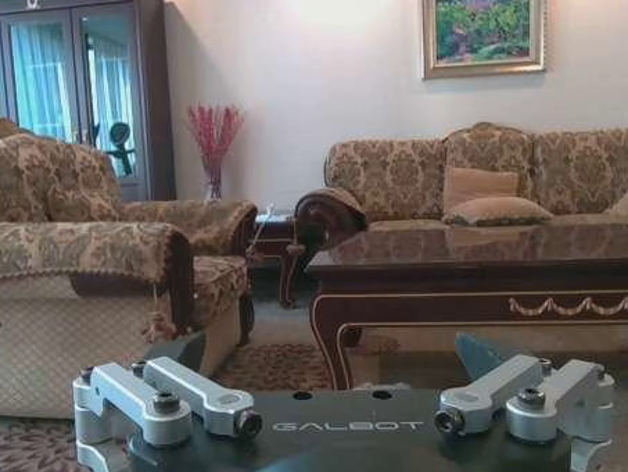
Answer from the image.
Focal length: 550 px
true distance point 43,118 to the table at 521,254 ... 3.3 m
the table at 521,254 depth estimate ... 1.7 m
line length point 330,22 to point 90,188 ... 2.2 m
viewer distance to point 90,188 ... 2.3 m
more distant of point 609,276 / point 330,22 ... Point 330,22
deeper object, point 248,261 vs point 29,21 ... Point 29,21
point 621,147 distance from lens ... 3.3 m
